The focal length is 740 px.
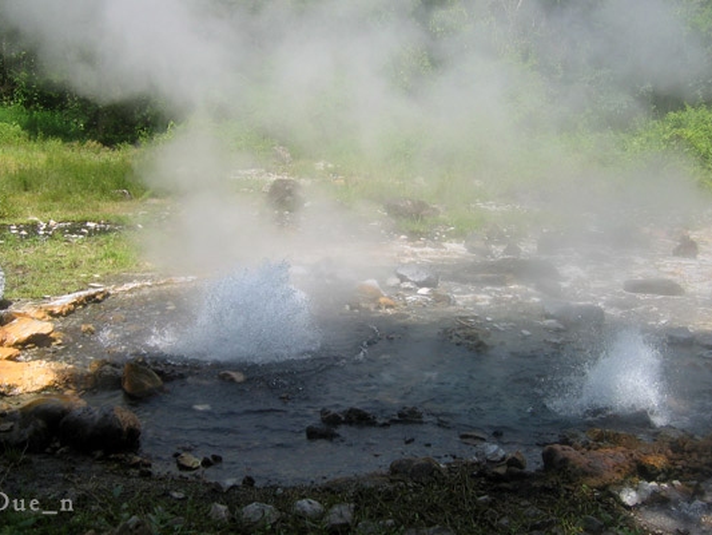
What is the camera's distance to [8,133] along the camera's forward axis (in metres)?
12.9

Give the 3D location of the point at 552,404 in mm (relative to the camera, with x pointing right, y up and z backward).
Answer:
(1165, -812, -4375)

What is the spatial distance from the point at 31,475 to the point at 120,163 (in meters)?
7.88

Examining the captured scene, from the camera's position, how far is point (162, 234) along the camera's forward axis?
8.39m

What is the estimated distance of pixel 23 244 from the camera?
7695 mm

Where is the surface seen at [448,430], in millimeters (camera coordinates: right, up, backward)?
(505, -889, -4046)

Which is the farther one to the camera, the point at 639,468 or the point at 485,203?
the point at 485,203

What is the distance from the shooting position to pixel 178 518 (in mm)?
2868

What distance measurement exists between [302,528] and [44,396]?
2.06m

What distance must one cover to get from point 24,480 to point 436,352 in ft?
9.20

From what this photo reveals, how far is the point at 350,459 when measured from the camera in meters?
3.72

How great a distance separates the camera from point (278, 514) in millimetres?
2954

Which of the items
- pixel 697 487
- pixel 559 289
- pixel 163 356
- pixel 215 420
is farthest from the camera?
pixel 559 289

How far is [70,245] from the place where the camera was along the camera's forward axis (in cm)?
778

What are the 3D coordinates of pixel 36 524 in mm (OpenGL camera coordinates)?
(-1201, -967, -2793)

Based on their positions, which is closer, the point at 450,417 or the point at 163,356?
the point at 450,417

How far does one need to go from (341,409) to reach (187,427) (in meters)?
0.87

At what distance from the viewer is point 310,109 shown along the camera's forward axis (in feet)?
35.5

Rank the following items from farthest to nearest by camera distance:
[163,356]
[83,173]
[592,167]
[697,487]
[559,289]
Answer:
[592,167] > [83,173] > [559,289] > [163,356] > [697,487]

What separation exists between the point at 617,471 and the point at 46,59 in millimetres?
6298

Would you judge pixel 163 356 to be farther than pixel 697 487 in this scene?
Yes

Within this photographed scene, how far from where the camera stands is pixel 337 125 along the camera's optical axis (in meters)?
11.4

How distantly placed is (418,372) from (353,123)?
23.6ft
